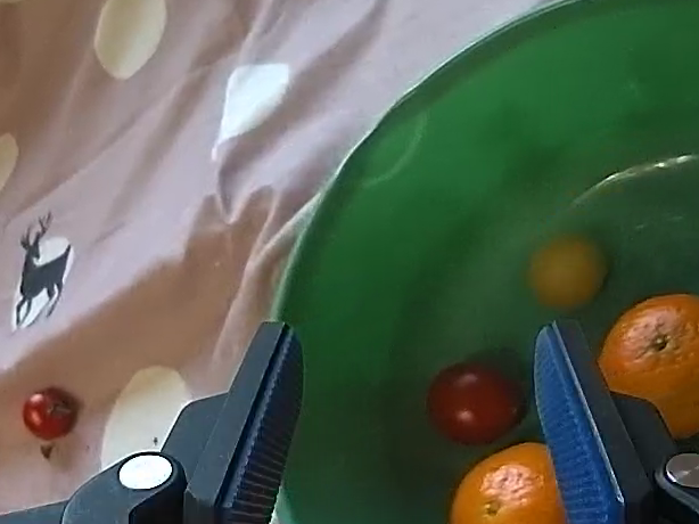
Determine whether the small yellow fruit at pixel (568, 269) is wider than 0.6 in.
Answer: Yes.
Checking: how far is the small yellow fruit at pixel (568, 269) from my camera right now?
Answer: 232 mm.
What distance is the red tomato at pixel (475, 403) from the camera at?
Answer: 215 mm.
